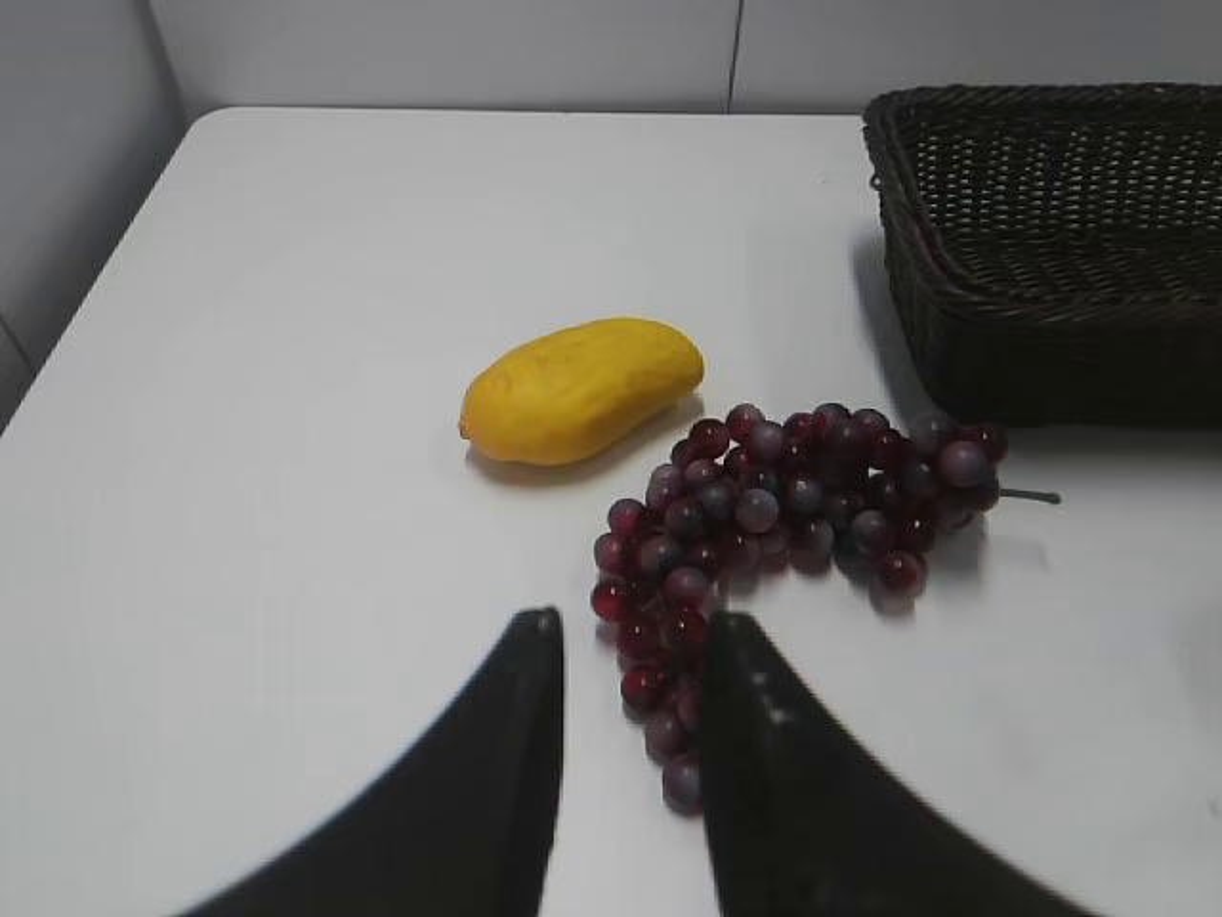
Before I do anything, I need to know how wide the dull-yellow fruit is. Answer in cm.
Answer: 6.0cm
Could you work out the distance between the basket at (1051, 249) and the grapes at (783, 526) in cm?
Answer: 31.1cm
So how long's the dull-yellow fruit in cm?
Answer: 11.6cm
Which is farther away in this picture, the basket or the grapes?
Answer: the basket
